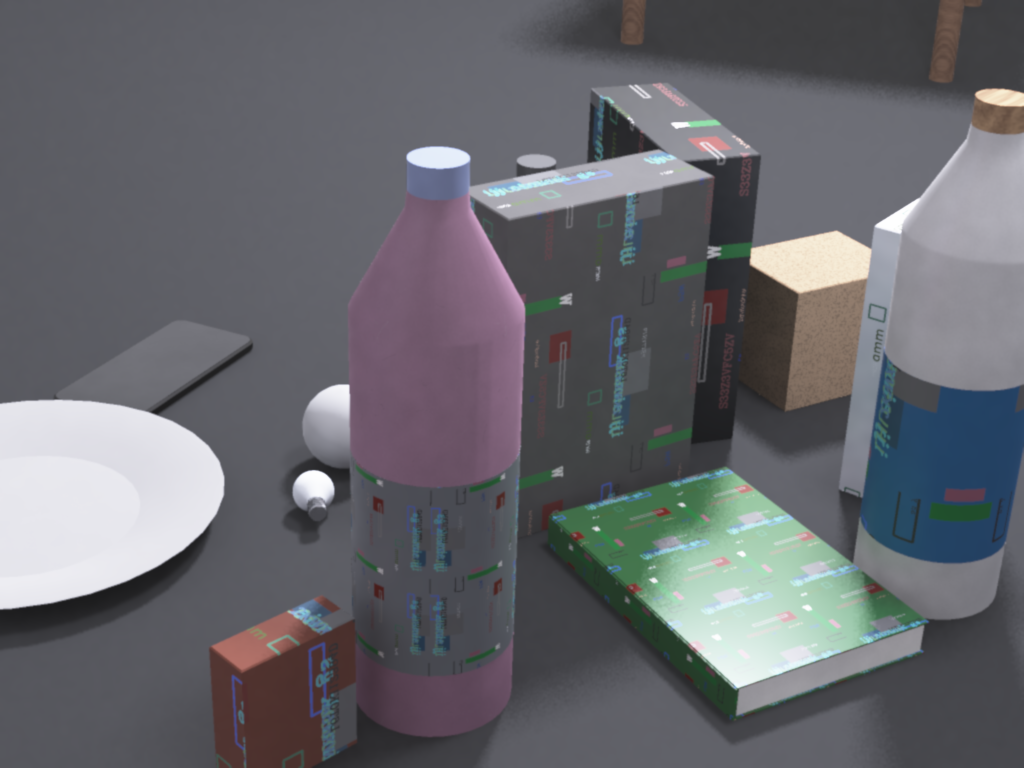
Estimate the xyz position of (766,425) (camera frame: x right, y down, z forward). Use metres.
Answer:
(0.185, 0.030, 1.241)

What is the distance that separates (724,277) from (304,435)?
0.303m

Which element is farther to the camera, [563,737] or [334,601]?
[334,601]

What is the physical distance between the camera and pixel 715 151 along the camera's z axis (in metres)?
1.126

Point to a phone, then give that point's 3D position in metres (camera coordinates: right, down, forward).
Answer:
(160, 367), at (-0.263, -0.012, 1.276)

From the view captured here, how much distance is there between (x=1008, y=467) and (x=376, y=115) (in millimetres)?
1016

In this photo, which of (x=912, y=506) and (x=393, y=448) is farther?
(x=912, y=506)

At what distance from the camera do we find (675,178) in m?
1.054

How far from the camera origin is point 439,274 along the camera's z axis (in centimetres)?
81.0

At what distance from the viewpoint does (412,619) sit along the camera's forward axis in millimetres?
882

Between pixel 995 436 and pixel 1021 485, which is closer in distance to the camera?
pixel 995 436

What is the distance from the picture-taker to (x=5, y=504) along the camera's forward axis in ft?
3.625

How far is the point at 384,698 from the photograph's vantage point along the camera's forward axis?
913mm

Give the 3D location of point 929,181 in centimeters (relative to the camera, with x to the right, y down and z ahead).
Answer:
(41.8, -20.3, 171.2)

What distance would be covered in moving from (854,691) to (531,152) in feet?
2.979

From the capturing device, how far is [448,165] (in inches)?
31.62

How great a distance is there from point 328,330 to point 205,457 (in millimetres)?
247

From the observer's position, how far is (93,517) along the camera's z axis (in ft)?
3.589

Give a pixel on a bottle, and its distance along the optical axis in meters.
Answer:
(435, 462), 0.838 meters
